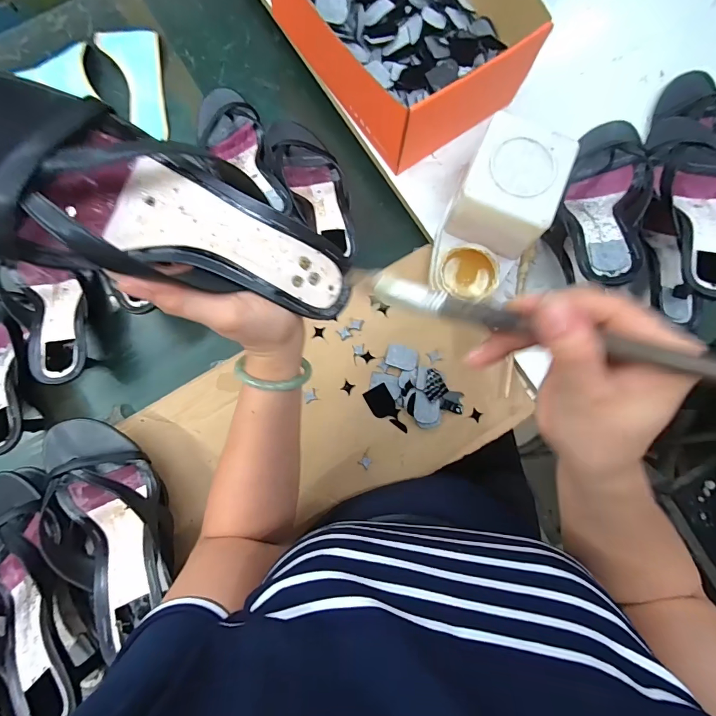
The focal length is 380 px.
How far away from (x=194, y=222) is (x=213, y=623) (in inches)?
9.24

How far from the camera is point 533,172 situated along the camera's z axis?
39.3 centimetres

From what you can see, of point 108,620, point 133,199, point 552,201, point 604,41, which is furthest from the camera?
point 604,41

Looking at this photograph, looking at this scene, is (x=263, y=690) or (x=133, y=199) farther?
(x=133, y=199)

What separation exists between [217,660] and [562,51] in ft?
2.578

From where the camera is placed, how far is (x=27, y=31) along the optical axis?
56.0 cm

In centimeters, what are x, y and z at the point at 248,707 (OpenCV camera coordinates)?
(-5.0, 16.0, 17.5)

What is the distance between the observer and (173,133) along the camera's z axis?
0.532 meters

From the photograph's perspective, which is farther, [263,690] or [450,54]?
[450,54]

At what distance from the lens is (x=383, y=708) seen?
0.177 metres

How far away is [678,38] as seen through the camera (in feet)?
1.763

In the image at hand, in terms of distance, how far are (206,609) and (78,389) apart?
38.2 cm

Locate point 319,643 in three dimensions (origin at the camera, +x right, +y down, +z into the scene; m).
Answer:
(-0.021, 0.151, 0.202)

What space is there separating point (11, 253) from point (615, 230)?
481mm

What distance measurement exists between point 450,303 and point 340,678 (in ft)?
0.645

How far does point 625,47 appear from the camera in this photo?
0.547 m

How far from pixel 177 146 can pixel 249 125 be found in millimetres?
367

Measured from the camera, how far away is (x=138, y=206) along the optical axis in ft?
0.751

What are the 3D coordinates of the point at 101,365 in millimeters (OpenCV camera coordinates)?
(-333, 10, 495)

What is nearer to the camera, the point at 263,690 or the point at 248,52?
the point at 263,690

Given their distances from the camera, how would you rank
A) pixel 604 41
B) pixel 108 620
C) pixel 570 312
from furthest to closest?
pixel 604 41
pixel 108 620
pixel 570 312

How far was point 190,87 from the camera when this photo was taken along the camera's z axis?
54.7 centimetres

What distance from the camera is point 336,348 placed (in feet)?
1.541
